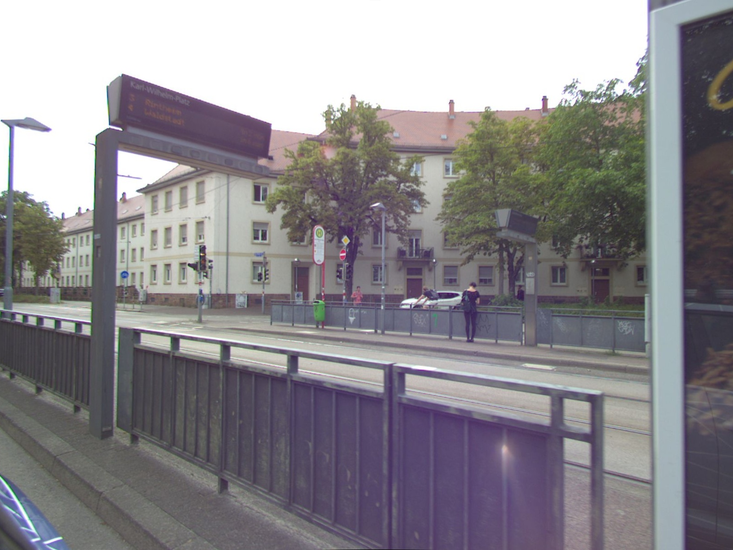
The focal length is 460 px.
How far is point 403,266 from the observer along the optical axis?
38.7 meters

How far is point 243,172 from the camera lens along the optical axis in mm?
5360

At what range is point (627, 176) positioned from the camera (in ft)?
64.5

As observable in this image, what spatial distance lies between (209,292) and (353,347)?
24453mm

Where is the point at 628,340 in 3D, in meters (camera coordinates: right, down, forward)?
(5.78, 1.41, 9.92)

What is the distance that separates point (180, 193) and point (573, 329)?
3455cm

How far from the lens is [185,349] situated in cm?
1184

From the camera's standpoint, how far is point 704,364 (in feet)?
25.6

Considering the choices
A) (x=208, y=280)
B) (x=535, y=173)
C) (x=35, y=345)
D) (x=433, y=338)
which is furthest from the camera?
(x=208, y=280)

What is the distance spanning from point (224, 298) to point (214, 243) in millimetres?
3980

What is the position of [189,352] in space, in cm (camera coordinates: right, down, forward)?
(-428, 181, 1120)

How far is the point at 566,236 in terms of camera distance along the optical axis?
22.8 meters

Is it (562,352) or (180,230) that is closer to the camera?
(562,352)

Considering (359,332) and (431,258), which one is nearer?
(359,332)

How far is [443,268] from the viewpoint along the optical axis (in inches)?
1533

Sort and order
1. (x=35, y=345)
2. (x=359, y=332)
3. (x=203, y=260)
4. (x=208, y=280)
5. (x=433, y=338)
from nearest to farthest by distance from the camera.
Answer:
(x=35, y=345) < (x=433, y=338) < (x=359, y=332) < (x=203, y=260) < (x=208, y=280)

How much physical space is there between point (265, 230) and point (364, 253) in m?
8.23

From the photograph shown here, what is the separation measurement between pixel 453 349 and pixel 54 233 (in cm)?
5571

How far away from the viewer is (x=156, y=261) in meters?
40.2

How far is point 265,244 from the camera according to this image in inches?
1409

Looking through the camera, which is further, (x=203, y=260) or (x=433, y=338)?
(x=203, y=260)

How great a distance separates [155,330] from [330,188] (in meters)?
17.5

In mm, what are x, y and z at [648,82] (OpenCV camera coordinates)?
(842, -559, 1340)
